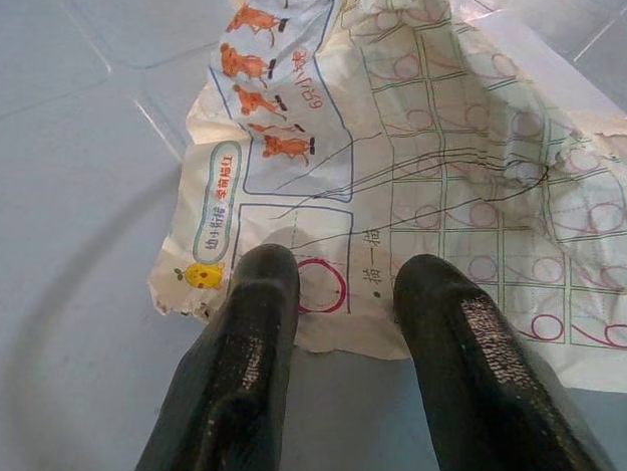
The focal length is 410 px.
Operator: What depth would a depth sensor at the camera report for the spot at (483,186)?
A) 0.118 m B) 0.046 m C) 0.029 m D) 0.074 m
Robot: A
Operator: Depth estimate for the spot at (277,333), please.
A) 0.067 m B) 0.145 m
Robot: A
Operator: distance camera the spot at (227,324)
A) 0.031 m B) 0.065 m
Robot: B
Operator: Between the spot at (381,308) and the spot at (241,315), which is further from where the shot was taken?
A) the spot at (381,308) B) the spot at (241,315)
Robot: A
Operator: Taking depth into account, what's the distance between the spot at (227,324) and the spot at (176,116)?
A) 0.097 m B) 0.066 m C) 0.141 m
Robot: A
Operator: What's the range from the camera to the spot at (176,116)?
A) 0.607 m B) 0.289 m C) 0.138 m
Robot: C
